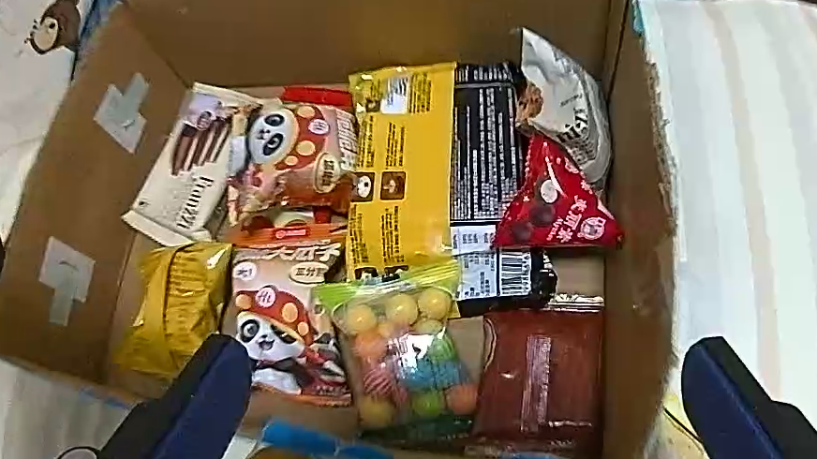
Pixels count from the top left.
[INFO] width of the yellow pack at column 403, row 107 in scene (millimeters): 51
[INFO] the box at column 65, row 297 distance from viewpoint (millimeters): 288
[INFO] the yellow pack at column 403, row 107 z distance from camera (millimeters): 324
